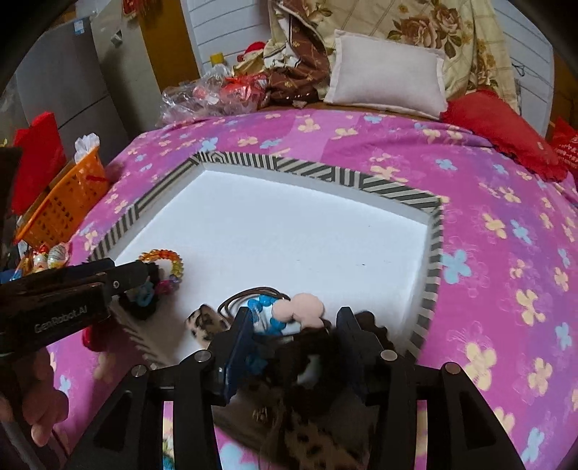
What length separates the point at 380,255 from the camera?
181mm

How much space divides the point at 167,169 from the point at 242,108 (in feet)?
1.23

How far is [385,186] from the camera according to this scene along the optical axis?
19.0 cm

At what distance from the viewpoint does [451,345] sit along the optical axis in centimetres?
12.4

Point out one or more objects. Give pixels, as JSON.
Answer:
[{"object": "rainbow bead bracelet", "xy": [162, 257]}, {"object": "orange basket", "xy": [64, 203]}]

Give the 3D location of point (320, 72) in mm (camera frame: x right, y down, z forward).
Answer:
(100, -621, 554)

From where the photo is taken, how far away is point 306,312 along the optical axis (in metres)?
0.14

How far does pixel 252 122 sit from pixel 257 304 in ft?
1.55

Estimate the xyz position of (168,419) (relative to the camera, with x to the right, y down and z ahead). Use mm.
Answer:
(-94, 125, 118)

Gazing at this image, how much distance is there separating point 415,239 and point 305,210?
11.4cm

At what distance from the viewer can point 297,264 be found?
7.37 inches

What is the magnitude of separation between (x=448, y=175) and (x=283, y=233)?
0.25 meters

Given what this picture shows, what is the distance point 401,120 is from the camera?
36.6 centimetres

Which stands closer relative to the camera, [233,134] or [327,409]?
[327,409]

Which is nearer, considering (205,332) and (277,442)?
(277,442)

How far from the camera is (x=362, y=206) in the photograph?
216 mm

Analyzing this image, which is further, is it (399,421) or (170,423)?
(170,423)

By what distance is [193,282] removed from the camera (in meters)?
0.19
